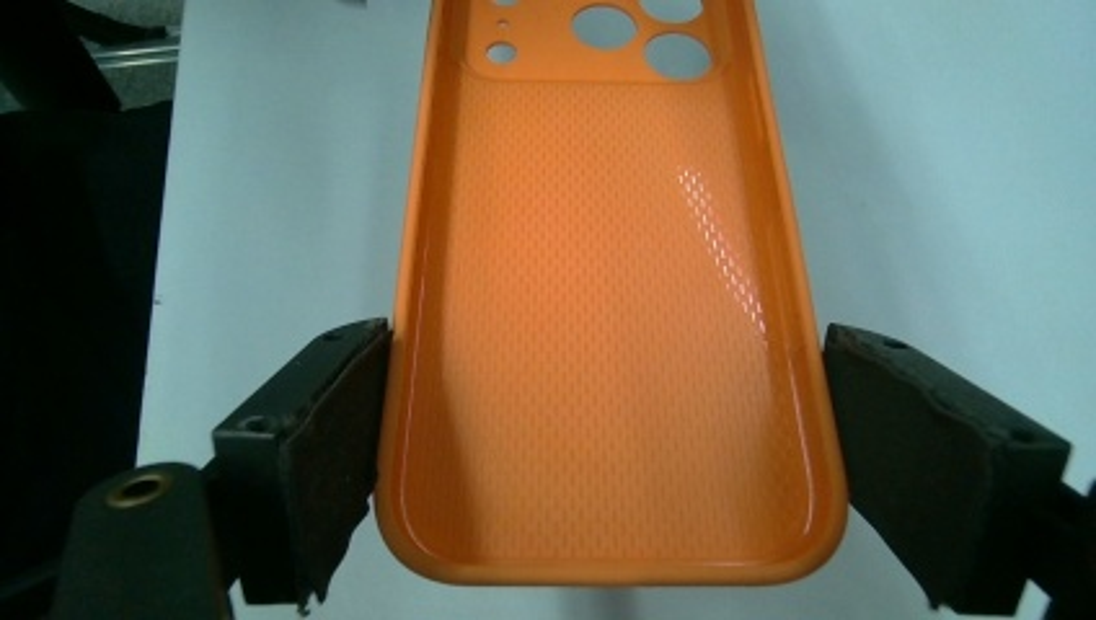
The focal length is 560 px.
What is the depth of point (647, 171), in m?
0.114
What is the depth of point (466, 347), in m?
0.096
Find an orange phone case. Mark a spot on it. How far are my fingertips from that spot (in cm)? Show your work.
Where the fingertips would meet: pixel (592, 342), depth ≈ 11.2 cm
Orange phone case: pixel (608, 321), depth ≈ 9.8 cm
Forward = object depth - fingertip depth = 9.8 - 11.2 = -1.4 cm
Right of the fingertips ≈ 0.2 cm
Down from the fingertips ≈ -0.4 cm
Distance = sqrt(forward^2 + right^2 + down^2) = sqrt((-1.4)^2 + 0.2^2 + (-0.4)^2) = 1.5 cm
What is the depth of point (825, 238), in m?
0.205
